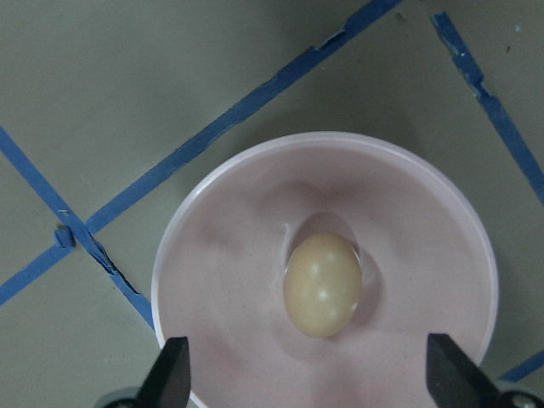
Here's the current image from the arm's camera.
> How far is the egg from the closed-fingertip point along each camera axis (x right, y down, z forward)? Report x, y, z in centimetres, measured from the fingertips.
(1.4, -2.0, 4.7)
